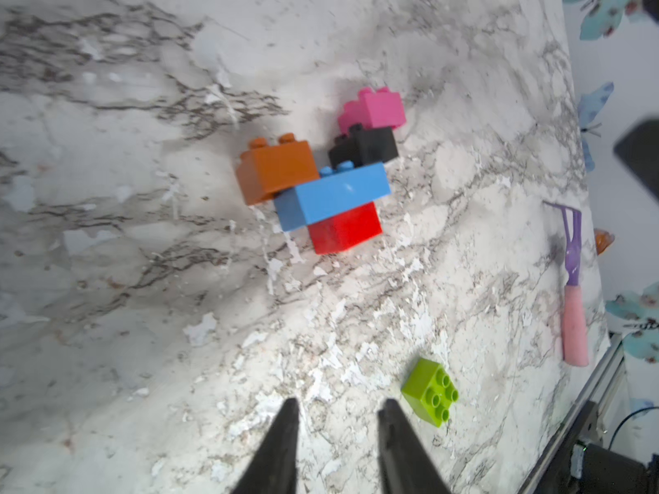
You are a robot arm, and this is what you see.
If the photo is trimmed a little at a time from the bottom, which of the lime-green brick at column 431, row 394 or the orange brick at column 274, row 169 gets cut off first?
The lime-green brick.
A caption banner slides in from one edge of the photo. From which edge, bottom or top, must it come to cover the orange brick at column 274, row 169 before the lime-green brick at column 431, row 394?
Top.
Claim one: the orange brick at column 274, row 169 sits left of the lime-green brick at column 431, row 394. Claim two: the orange brick at column 274, row 169 sits right of the lime-green brick at column 431, row 394. Which claim is true, the second claim or the first claim?
The first claim.
If a cord tied at the lens exactly reached the orange brick at column 274, row 169, would it be too short for the lime-green brick at column 431, row 394?
Yes.
If the image is split into two equal columns numbered 0 and 1 from the left, which holds the lime-green brick at column 431, row 394, column 0 or column 1?
Column 1.
